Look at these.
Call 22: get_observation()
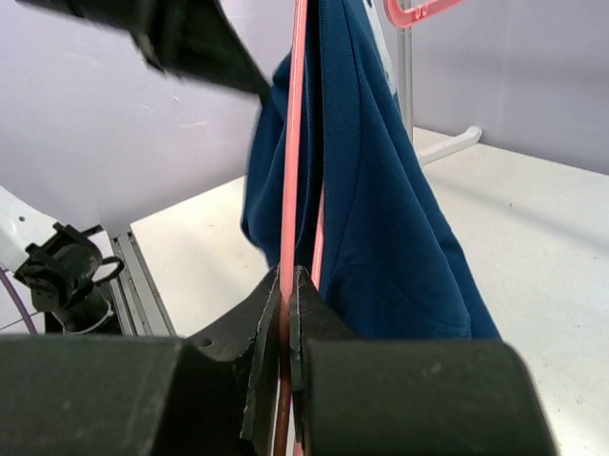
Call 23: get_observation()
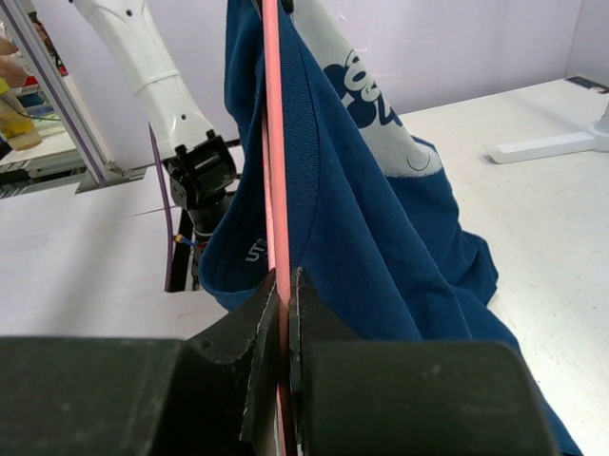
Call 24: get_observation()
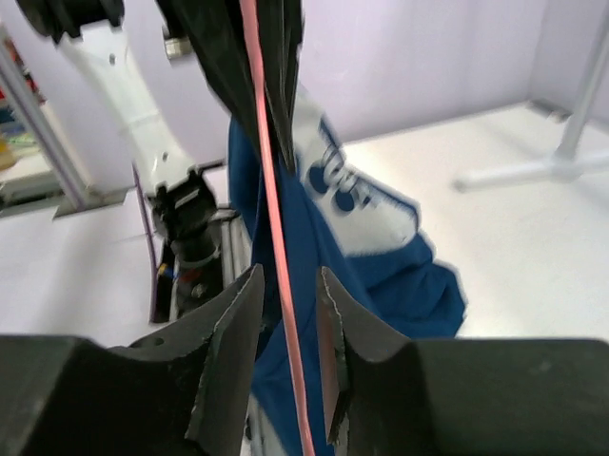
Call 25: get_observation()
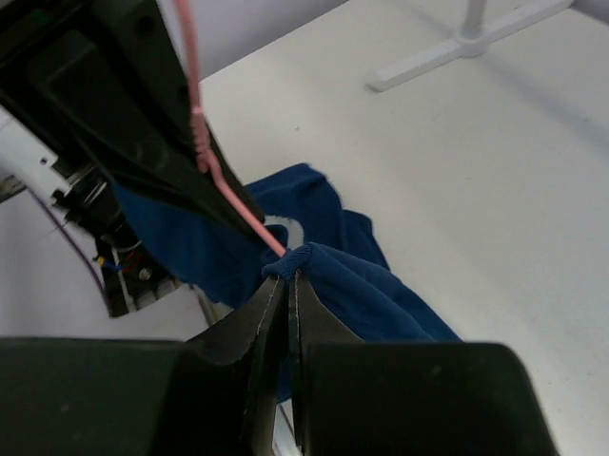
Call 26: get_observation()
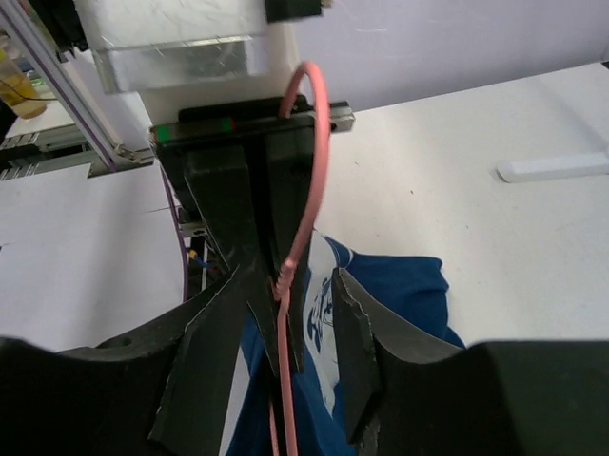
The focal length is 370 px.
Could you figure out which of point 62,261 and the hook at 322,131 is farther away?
point 62,261
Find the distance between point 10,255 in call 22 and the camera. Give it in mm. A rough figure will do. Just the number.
438
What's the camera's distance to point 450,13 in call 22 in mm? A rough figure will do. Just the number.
732
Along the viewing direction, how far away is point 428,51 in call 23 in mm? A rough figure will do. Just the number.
768
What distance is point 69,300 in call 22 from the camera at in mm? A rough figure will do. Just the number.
474
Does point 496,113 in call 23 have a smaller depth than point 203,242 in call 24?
Nope
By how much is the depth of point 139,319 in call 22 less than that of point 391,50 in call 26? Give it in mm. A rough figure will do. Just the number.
164
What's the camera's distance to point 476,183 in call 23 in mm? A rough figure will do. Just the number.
563
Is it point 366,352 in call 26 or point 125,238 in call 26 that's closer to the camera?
point 366,352 in call 26
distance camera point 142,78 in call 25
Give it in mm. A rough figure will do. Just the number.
143
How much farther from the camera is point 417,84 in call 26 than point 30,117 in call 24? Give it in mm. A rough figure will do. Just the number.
109
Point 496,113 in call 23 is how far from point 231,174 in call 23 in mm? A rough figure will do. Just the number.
555
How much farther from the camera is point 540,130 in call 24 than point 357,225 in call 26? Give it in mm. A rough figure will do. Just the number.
174
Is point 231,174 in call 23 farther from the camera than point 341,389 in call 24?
Yep
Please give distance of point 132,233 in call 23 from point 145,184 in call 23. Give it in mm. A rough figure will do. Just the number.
165
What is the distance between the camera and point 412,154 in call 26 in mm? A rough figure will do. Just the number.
666
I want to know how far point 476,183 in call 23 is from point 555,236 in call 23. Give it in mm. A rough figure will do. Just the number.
144
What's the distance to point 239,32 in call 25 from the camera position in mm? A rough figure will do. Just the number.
738
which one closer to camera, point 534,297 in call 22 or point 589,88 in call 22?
point 534,297 in call 22
